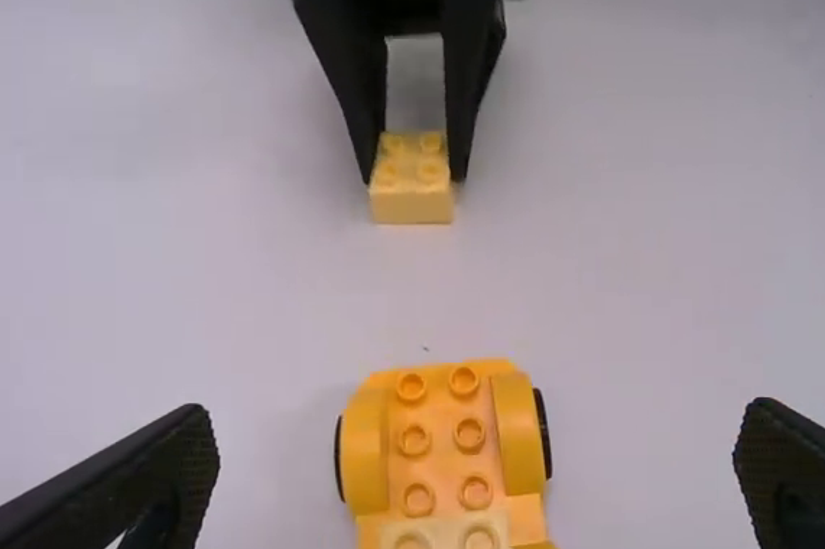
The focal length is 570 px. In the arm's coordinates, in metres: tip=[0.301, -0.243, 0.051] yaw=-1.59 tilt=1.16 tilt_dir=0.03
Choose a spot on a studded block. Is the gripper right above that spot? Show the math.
Studded block: at (411, 200)
Going straight down, the gripper lands at: (502, 512)
Error right in the image: about -0.035 m
Error up in the image: about 0.123 m
Image right, in the arm's axes = (cos(yaw), sin(yaw)) = (cos(-1.59), sin(-1.59)) = (-0.019, -1.000)
Image up, in the arm's axes = (-sin(yaw), cos(yaw)) = (1.000, -0.019)
Move = error right * image right + error up * image up = -0.035 * (-0.019, -1.000) + 0.123 * (1.000, -0.019) = (0.124, 0.033) m
Goal = tip + move = (0.301, -0.243) + (0.124, 0.033) = (0.425, -0.210) m
Distance to move = sqrt(0.124^2 + 0.033^2) = 0.128 m
Lined up (within 0.02 m)? 0.128 >= 0.02, so no
